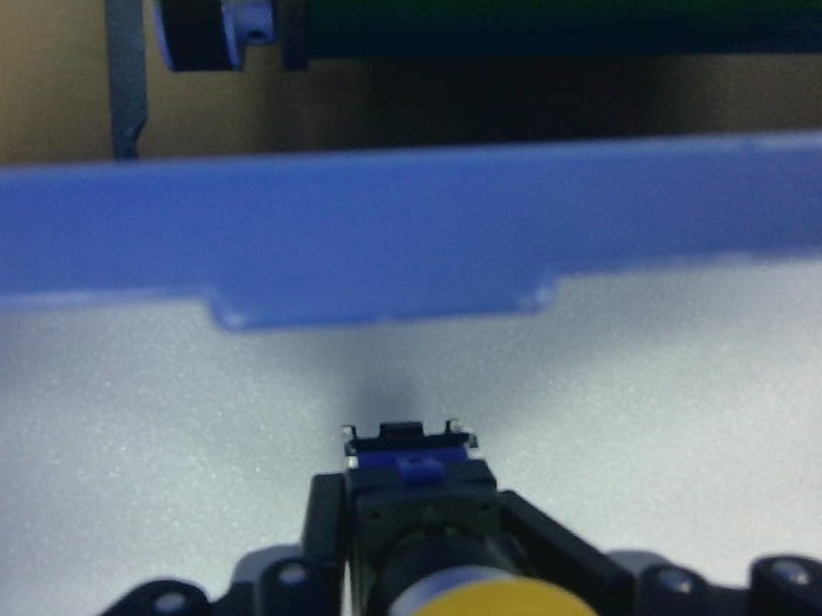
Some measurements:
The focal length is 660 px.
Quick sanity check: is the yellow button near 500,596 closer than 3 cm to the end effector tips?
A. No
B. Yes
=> A. No
